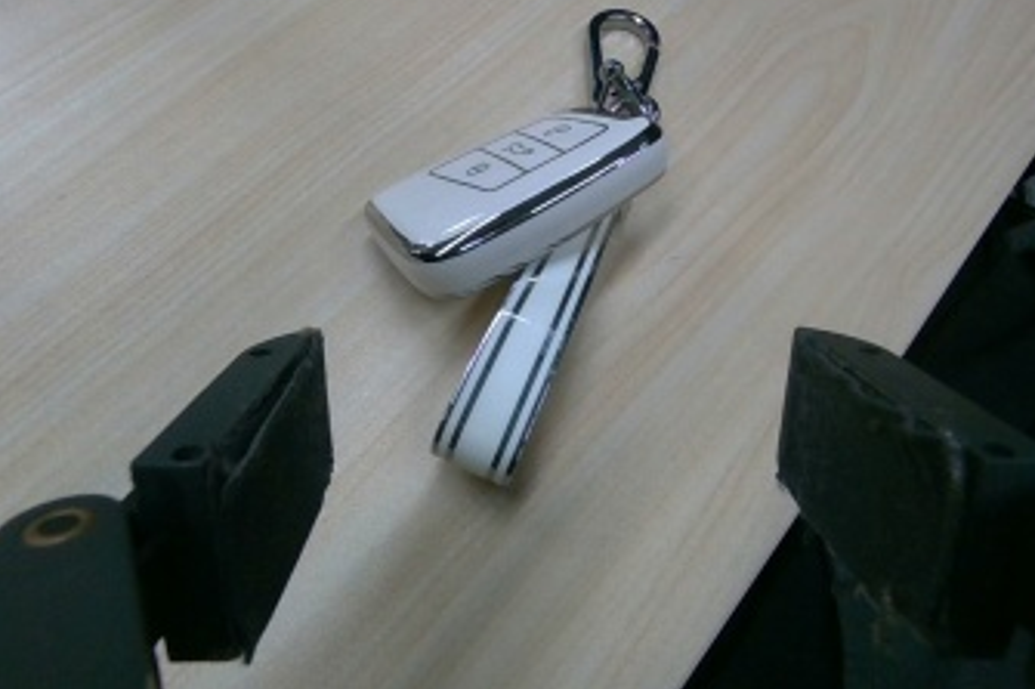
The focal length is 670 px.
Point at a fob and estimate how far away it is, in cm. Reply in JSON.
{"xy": [483, 211], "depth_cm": 14.1}
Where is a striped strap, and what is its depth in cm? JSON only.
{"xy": [483, 434], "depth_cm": 13.5}
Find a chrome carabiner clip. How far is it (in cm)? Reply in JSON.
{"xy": [625, 97], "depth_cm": 17.8}
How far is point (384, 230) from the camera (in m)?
0.150
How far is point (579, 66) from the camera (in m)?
0.195
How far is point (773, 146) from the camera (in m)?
0.187
